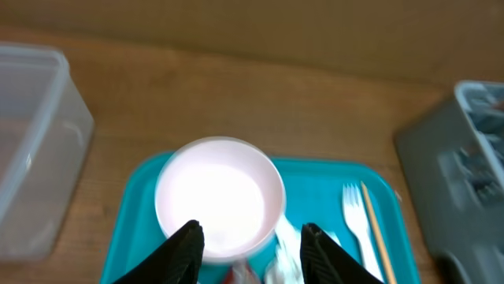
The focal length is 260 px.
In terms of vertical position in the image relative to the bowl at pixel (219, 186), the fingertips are further down.
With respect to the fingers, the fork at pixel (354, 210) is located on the right.
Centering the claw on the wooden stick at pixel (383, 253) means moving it 14 cm right and 15 cm down.
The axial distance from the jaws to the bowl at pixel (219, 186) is 15 cm.
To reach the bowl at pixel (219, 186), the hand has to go left.
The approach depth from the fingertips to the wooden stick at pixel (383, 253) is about 12 cm.
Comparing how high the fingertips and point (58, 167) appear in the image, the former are lower.
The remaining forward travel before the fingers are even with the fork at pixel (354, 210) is 16 cm.
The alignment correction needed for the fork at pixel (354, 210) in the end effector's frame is 12 cm right and 13 cm down.
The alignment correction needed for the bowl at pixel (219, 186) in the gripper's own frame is 3 cm left and 9 cm down.
